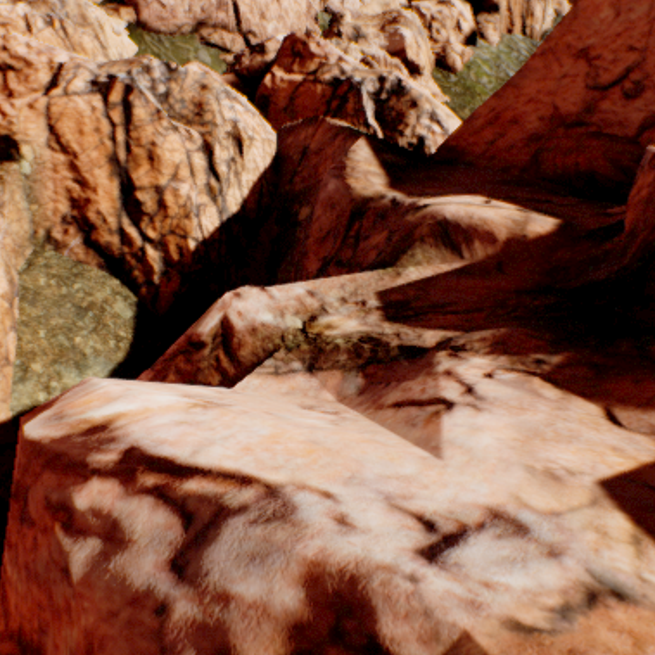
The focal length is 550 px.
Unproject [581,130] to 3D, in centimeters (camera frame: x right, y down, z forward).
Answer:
(987, -768, 2184)

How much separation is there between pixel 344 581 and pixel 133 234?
1834 centimetres

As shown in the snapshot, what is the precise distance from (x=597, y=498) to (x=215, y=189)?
61.9 ft

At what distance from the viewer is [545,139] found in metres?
22.7

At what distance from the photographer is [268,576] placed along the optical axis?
13.6 feet

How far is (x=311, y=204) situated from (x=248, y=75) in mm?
13018

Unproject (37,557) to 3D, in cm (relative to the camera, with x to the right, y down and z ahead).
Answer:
(-275, 217, 514)

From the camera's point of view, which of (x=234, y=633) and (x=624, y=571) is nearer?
(x=234, y=633)

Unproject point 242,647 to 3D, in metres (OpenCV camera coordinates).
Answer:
(-0.59, 2.20, 3.79)

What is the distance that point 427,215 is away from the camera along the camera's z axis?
14598 millimetres

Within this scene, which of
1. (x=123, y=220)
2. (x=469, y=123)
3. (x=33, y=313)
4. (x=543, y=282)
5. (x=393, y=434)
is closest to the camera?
(x=393, y=434)

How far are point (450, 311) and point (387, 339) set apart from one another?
6.00ft

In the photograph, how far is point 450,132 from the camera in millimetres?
28054

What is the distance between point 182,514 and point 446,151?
23671mm

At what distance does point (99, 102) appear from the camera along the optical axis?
20037 millimetres

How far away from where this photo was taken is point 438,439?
6733 millimetres

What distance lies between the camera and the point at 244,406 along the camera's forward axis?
24.9ft

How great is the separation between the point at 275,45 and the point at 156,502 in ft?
107

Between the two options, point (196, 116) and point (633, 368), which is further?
point (196, 116)

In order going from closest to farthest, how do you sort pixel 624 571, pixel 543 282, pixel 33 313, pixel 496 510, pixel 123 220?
pixel 624 571, pixel 496 510, pixel 543 282, pixel 33 313, pixel 123 220

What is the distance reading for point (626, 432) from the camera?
7.11 m

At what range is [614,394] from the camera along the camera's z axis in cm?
798
